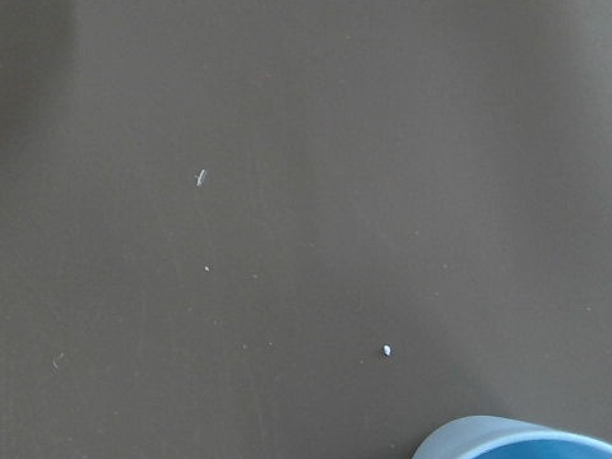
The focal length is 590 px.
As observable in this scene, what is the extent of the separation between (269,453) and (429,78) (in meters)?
0.160

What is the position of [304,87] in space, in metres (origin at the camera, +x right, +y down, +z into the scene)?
(-0.001, -0.058, 0.245)

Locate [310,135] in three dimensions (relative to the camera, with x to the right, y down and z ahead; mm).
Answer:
(2, -38, 241)

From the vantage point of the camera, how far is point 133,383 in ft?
0.759

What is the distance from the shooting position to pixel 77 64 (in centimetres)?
25.5

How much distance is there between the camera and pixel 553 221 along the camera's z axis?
0.226 m

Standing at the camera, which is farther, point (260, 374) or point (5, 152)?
point (5, 152)

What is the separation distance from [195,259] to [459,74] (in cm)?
13.0

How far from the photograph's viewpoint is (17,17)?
0.261 meters

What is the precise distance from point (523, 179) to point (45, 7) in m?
0.213

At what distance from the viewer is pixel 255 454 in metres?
0.223

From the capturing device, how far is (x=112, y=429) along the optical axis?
229 millimetres

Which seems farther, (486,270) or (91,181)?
(91,181)

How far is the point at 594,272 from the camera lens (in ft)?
0.728

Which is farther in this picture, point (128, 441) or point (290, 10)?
point (290, 10)

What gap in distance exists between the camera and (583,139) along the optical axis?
231mm

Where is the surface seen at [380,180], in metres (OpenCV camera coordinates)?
(0.030, -0.020, 0.236)

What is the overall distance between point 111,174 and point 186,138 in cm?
3.4

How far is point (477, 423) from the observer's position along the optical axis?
0.209 m

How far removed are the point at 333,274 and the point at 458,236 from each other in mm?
51

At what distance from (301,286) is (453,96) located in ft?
0.321
